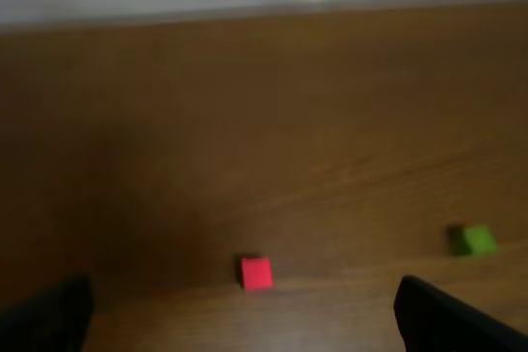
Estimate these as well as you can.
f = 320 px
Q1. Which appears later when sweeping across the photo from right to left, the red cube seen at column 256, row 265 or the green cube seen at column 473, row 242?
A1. the red cube

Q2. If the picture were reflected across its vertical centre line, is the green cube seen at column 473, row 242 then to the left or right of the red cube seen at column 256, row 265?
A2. left

